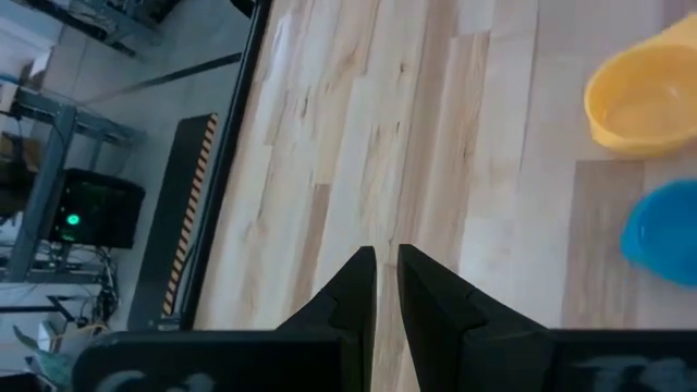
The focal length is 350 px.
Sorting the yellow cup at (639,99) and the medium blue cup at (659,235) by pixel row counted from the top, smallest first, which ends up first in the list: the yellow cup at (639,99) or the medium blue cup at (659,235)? The yellow cup
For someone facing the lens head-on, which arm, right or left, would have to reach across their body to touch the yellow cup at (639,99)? Right
